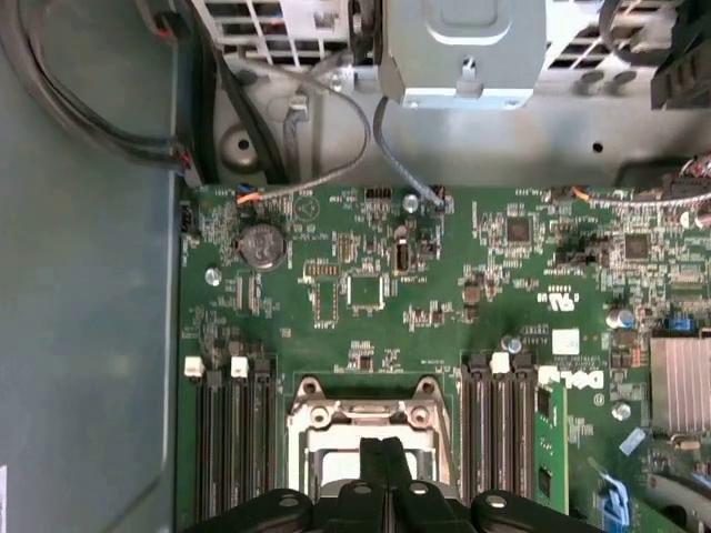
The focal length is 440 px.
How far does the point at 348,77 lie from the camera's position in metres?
0.225

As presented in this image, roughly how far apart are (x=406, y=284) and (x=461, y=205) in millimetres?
47

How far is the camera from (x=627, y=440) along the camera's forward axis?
0.206 m

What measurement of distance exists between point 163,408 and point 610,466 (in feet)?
0.690

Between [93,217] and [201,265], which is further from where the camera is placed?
[201,265]

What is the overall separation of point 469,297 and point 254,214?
0.110 meters

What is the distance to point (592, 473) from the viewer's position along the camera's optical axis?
206 millimetres

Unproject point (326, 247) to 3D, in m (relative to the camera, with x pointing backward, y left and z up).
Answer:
(-0.211, 0.014, 0.012)

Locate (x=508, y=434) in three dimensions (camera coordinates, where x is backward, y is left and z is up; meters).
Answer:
(-0.202, -0.071, -0.075)

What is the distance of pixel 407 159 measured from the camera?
228mm

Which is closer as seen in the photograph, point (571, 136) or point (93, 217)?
point (93, 217)

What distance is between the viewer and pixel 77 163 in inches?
5.38

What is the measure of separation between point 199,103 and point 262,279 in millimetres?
96

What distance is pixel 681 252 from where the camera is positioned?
0.691 ft

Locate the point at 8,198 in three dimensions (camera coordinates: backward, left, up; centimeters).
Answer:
(-11.0, 8.8, 1.9)

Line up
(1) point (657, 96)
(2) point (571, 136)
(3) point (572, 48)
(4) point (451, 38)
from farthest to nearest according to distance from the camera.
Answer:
(2) point (571, 136) → (3) point (572, 48) → (1) point (657, 96) → (4) point (451, 38)

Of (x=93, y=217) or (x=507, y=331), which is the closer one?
(x=93, y=217)

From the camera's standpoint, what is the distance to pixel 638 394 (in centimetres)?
20.8

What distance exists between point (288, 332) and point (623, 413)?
0.534ft

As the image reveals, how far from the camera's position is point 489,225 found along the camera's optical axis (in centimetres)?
21.1

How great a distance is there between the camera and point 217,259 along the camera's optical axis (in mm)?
210

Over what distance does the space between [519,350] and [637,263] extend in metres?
0.074

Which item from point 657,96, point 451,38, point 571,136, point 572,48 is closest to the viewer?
point 451,38
